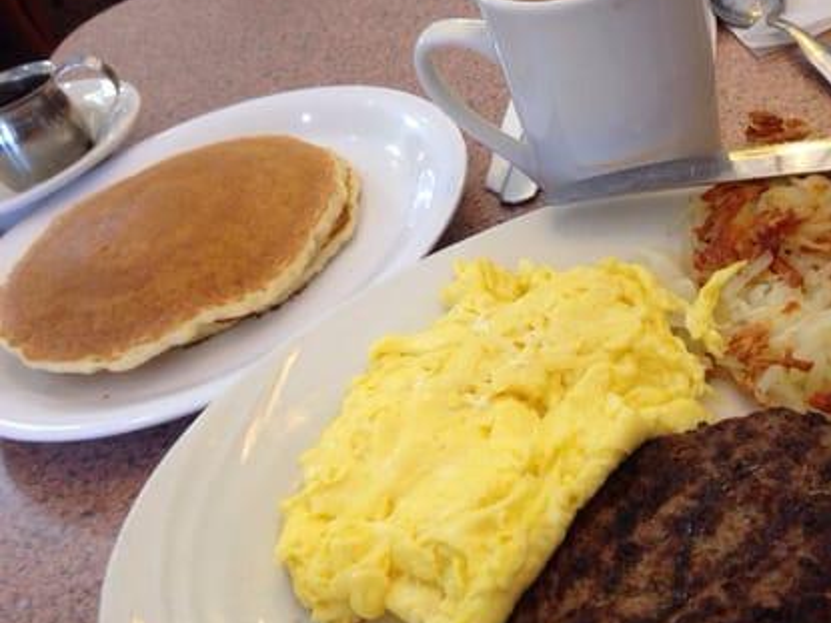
Let me know the length of the mug handle seen at (453,101).
0.068 meters.

Does the mug handle seen at (453,101) fit in 0.014 meters of space side to side? Write 1 for yes and 0 for no.
0

Which is further off, the spoon seen at (767,5) or the fluffy egg seen at (481,453)?
The spoon.

What's the camera's distance to the mug handle seen at (453,101)?
0.541 meters.

